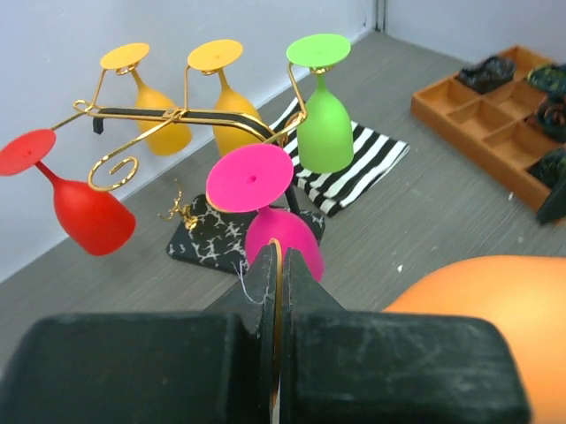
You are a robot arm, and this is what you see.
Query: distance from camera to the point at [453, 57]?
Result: 80.9 cm
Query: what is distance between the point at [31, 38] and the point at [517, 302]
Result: 68.9 cm
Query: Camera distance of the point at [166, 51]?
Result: 66.3 cm
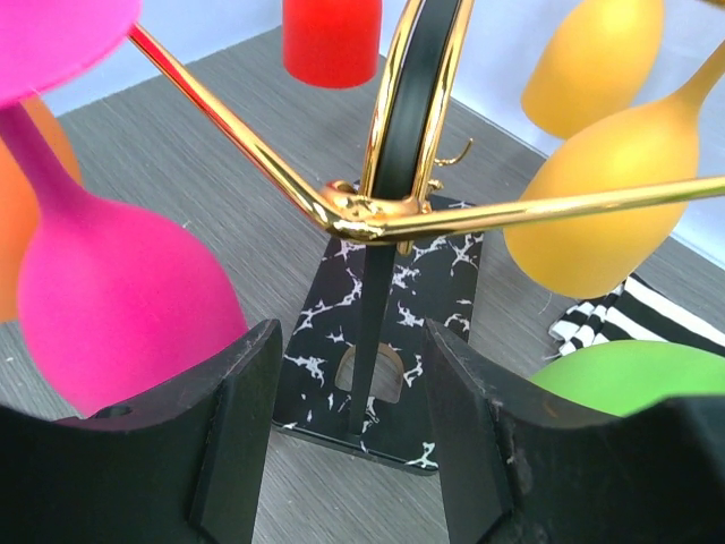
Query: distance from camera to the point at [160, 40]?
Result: 60.1 cm
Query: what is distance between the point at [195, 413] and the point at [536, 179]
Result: 24.3 cm
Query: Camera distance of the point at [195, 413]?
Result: 7.4 cm
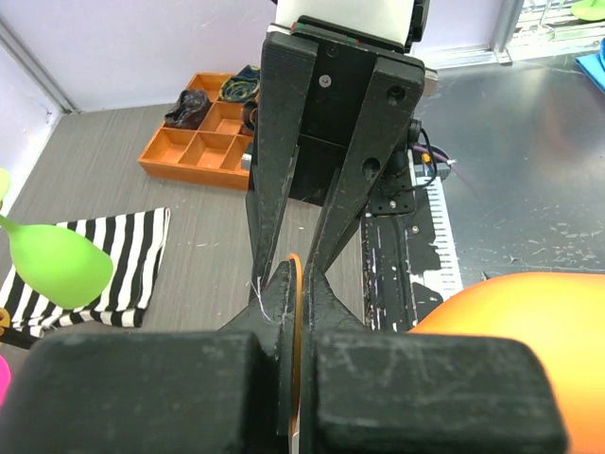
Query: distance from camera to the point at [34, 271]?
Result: 39.8 cm
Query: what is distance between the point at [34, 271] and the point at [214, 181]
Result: 33.5 cm
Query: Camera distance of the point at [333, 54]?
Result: 15.6 cm
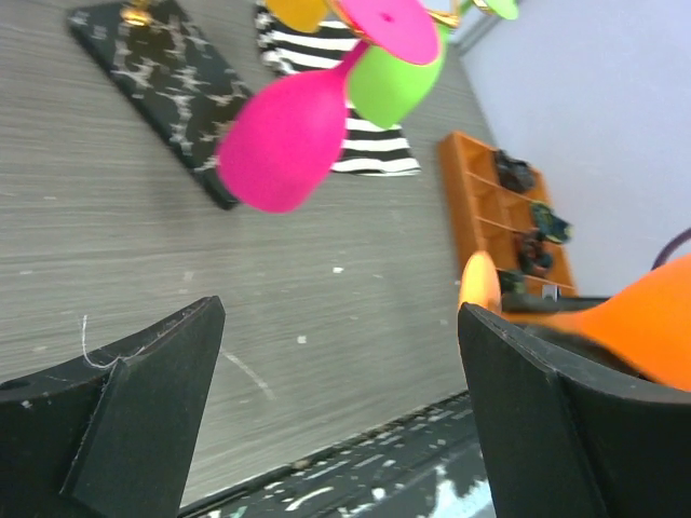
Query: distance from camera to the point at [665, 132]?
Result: 72.0 cm
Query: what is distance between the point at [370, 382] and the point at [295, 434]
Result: 11.4 cm
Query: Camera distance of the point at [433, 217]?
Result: 68.6 cm
